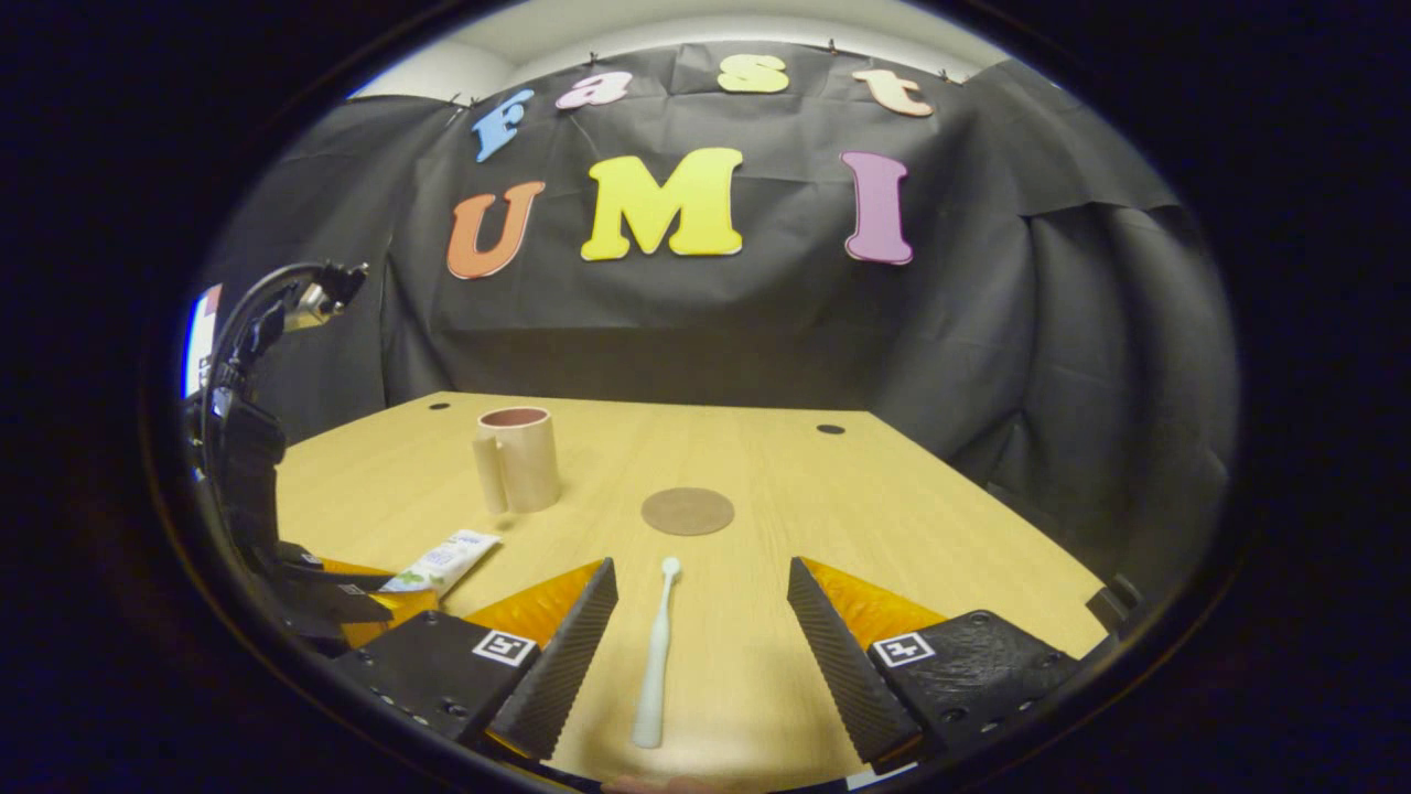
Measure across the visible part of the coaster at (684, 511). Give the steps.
True size ≈ 8.6 cm
Edges: (642, 511), (733, 511)
Apparent size = 733 − 642 = 91 px
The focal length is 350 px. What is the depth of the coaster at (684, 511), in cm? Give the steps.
Distance from the camera = focal length × true size / apparent size = 350 × 8.6 / 91 = 33.1 cm
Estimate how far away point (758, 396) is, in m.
0.732
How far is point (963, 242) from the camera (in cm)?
55.6
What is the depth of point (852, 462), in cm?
44.2
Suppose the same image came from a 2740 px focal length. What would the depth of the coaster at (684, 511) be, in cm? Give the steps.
Distance from the camera = focal length × true size / apparent size = 2740 × 8.6 / 91 = 258.9 cm
